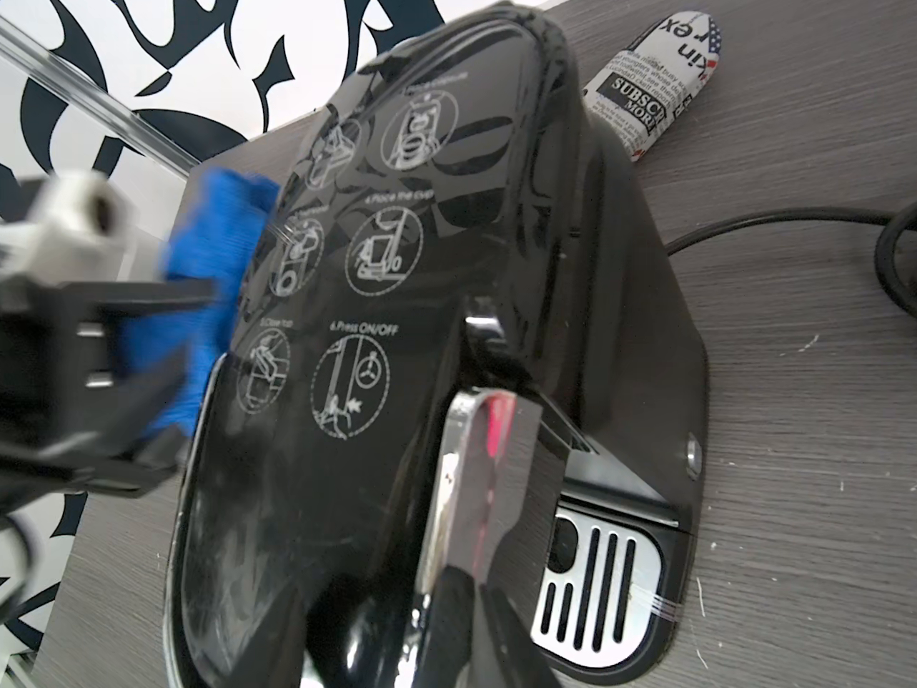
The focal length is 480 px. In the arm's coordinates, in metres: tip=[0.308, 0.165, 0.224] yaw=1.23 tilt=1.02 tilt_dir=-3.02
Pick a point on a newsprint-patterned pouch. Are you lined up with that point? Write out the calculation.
Newsprint-patterned pouch: at (657, 84)
Spot straight below the gripper: (406, 610)
Offset right in the picture ≈ 0.061 m
Offset up in the picture ≈ 0.262 m
Picture right, in the arm's axes = (cos(yaw), sin(yaw)) = (cos(1.23), sin(1.23)) = (0.334, 0.942)
Picture up, in the arm's axes = (-sin(yaw), cos(yaw)) = (-0.942, 0.334)
Move = offset right × picture right + offset up × picture up = 0.061 × (0.334, 0.942) + 0.262 × (-0.942, 0.334) = (-0.226, 0.145) m
Target = tip + move = (0.308, 0.165) + (-0.226, 0.145) = (0.082, 0.310) m
Distance to move = √((-0.226)² + 0.145²) = 0.269 m
Lined up (within 0.02 m)? 0.269 ≥ 0.02, so no
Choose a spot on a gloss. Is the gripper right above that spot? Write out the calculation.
Gloss: at (209, 277)
Spot straight below the gripper: (406, 610)
Offset right in the picture ≈ -0.100 m
Offset up in the picture ≈ 0.106 m
Picture right, in the arm's axes = (cos(yaw), sin(yaw)) = (cos(1.23), sin(1.23)) = (0.334, 0.942)
Picture up, in the arm's axes = (-sin(yaw), cos(yaw)) = (-0.942, 0.334)
Move = offset right × picture right + offset up × picture up = -0.100 × (0.334, 0.942) + 0.106 × (-0.942, 0.334) = (-0.133, -0.059) m
Target = tip + move = (0.308, 0.165) + (-0.133, -0.059) = (0.175, 0.106) m
Distance to move = √((-0.133)² + (-0.059)²) = 0.145 m
Lined up (within 0.02 m)? 0.145 ≥ 0.02, so no
